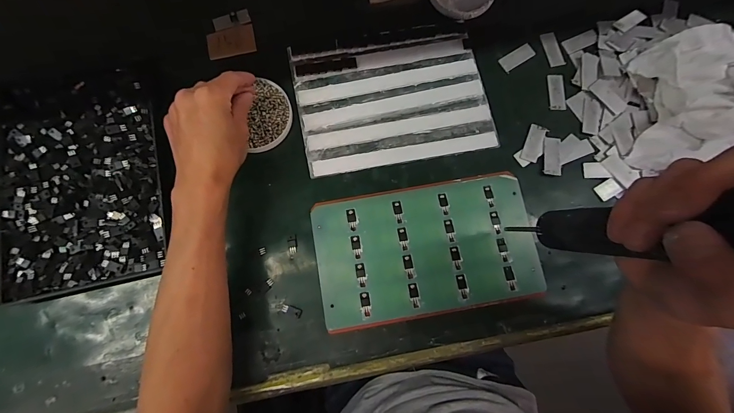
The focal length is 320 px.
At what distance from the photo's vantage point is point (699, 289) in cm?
16.2

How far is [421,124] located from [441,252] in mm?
170

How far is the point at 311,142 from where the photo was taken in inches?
16.54

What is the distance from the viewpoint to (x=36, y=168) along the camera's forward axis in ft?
1.313

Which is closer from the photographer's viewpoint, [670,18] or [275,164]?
[275,164]

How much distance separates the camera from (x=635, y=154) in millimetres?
405

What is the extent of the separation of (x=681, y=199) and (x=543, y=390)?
21.21 inches

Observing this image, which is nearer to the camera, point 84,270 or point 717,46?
point 84,270

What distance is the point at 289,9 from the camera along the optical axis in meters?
0.630

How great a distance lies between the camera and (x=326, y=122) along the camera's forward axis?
424mm

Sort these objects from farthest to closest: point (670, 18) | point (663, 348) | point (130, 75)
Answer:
point (670, 18) > point (130, 75) > point (663, 348)

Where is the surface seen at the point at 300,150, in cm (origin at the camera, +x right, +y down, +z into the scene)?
(-8.7, -7.2, 42.0)

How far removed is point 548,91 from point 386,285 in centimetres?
34.3

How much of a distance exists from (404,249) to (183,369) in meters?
0.243

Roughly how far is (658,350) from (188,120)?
18.17 inches

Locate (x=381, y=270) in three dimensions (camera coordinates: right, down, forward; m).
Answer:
(0.016, 0.073, 0.368)

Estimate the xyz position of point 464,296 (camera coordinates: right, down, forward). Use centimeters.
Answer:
(10.9, 10.0, 36.0)

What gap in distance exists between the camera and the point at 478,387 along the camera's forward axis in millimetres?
477

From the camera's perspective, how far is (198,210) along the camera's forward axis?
1.006 ft

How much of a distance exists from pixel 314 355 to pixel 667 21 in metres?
0.671

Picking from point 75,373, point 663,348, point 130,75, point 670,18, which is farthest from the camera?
point 670,18

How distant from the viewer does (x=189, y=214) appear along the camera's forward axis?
305 mm
